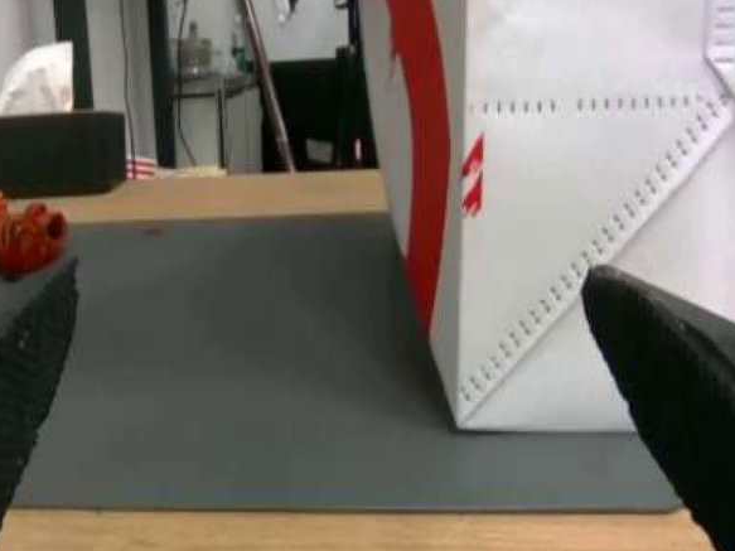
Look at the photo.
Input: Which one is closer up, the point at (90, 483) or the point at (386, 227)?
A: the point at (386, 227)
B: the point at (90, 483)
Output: B: the point at (90, 483)
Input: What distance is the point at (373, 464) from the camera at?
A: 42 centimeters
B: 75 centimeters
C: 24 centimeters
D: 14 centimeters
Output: C: 24 centimeters
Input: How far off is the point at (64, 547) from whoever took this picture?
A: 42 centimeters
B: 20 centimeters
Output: B: 20 centimeters
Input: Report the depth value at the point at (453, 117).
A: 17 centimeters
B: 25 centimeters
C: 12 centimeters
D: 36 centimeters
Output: B: 25 centimeters
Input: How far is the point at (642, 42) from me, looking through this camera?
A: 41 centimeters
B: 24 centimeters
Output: B: 24 centimeters
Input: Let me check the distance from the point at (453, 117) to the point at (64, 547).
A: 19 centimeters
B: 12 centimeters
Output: A: 19 centimeters
